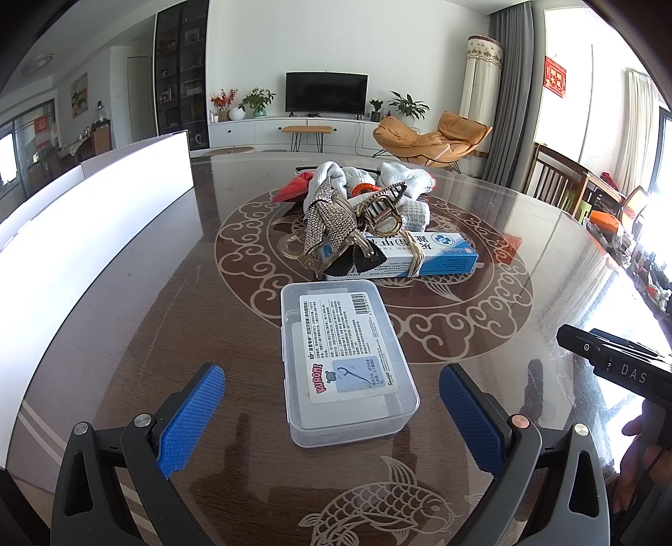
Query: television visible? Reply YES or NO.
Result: YES
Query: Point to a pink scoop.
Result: I don't see a pink scoop.
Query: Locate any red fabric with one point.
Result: (294,189)
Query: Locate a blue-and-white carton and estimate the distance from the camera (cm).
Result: (448,260), 19.9 centimeters
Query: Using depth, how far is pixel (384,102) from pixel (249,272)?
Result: The distance is about 280.3 centimeters.
